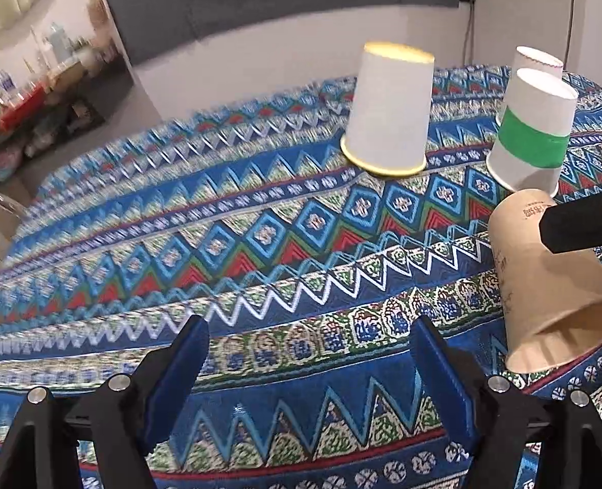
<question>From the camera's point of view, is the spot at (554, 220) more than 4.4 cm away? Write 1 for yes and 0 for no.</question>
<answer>1</answer>
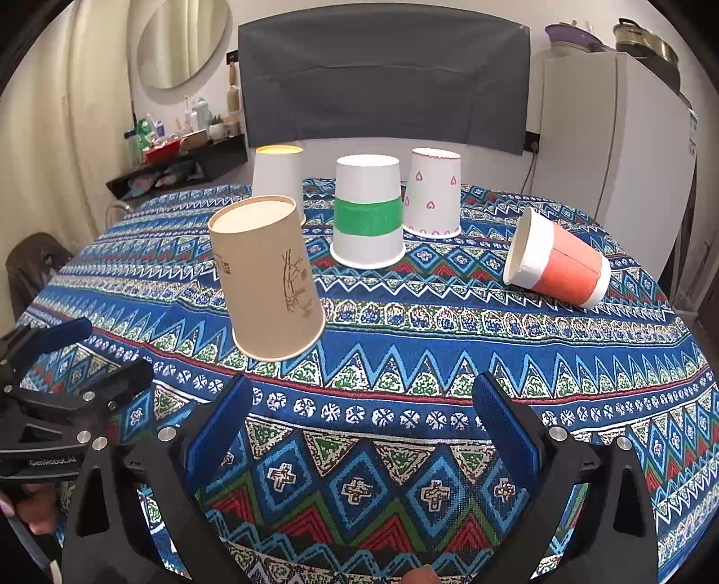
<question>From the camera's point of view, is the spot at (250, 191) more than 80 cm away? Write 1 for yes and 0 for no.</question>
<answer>0</answer>
